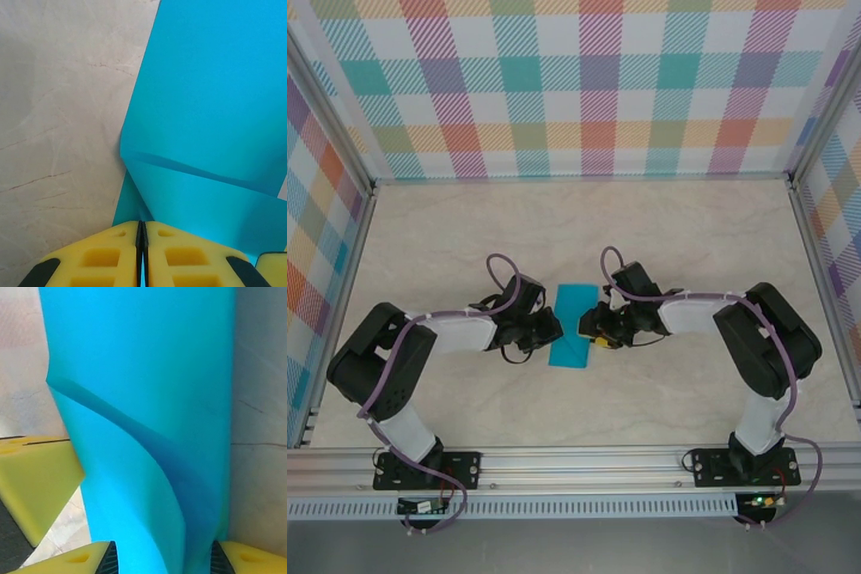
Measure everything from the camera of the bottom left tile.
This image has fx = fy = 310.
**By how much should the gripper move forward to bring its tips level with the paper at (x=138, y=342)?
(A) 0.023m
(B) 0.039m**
A

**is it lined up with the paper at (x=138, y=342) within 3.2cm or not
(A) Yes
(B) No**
B

